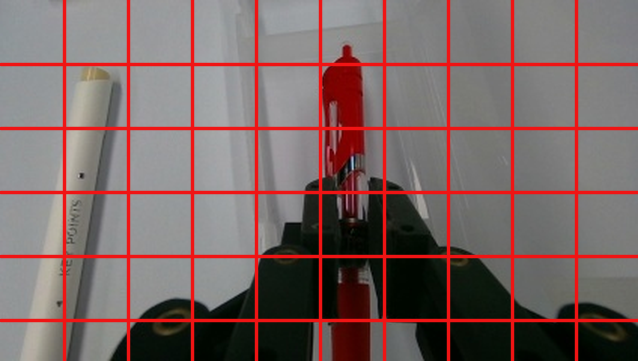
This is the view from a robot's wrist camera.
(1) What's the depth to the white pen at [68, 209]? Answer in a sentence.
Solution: The range from the camera to the white pen at [68, 209] is 12.5 cm.
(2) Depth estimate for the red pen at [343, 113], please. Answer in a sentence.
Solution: By my estimate, the red pen at [343, 113] is 10.0 cm from the camera.
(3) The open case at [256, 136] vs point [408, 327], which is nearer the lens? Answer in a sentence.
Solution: Depth-wise, of the open case at [256, 136] and point [408, 327], the nearer is point [408, 327].
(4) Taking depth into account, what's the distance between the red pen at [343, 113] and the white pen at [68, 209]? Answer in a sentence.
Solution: The direct distance between the red pen at [343, 113] and the white pen at [68, 209] works out to 11.1 cm.
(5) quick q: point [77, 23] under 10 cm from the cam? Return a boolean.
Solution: False
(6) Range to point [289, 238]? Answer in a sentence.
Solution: The image puts point [289, 238] at a depth of 8.1 cm.
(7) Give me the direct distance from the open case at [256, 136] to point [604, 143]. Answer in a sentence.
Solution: Point [604, 143] lies at a distance from the open case at [256, 136] of about 15.4 cm.
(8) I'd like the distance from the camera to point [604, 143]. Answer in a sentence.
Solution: Seen from the camera, point [604, 143] lies at a depth of 14.4 cm.
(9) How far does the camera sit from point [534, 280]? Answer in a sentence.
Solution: By my estimate, point [534, 280] is 13.0 cm from the camera.
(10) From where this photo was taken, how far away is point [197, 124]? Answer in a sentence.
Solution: Measured from the camera, point [197, 124] is 14.5 cm away.
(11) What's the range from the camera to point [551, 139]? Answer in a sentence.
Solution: The distance from the camera to point [551, 139] comes out to 14.4 cm.
